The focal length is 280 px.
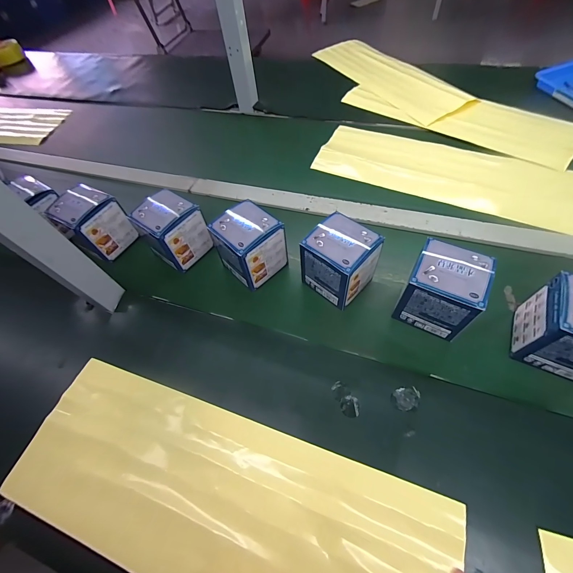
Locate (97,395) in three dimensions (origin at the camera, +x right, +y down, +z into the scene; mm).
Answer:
(-249, 143, 371)

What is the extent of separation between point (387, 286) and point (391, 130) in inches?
16.21

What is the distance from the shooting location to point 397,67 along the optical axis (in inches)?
29.98

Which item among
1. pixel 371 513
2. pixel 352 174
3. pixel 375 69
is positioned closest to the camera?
pixel 371 513

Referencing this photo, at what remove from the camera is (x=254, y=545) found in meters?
0.280

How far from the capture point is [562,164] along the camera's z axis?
0.529 m

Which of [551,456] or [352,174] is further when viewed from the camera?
[352,174]

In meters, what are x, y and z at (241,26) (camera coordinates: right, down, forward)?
(-0.095, -0.552, 0.597)

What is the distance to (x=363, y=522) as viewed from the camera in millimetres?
279

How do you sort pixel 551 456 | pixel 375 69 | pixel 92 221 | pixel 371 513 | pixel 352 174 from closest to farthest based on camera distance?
pixel 371 513 < pixel 551 456 < pixel 92 221 < pixel 352 174 < pixel 375 69

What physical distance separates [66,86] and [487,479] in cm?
156.2

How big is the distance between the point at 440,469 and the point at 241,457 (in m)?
0.216

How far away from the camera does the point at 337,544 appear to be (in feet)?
0.894

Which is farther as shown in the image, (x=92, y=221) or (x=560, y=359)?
(x=92, y=221)

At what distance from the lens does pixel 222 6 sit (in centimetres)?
55.6

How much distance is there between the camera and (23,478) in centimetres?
32.9

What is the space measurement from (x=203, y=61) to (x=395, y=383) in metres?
1.506

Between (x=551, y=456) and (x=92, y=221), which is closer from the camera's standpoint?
(x=551, y=456)

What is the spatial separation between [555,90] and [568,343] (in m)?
0.668

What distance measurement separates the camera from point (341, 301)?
406mm

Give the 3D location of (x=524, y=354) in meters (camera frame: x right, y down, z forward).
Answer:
(0.292, 0.084, 0.346)

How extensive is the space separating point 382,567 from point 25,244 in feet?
1.606

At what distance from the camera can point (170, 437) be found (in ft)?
1.133
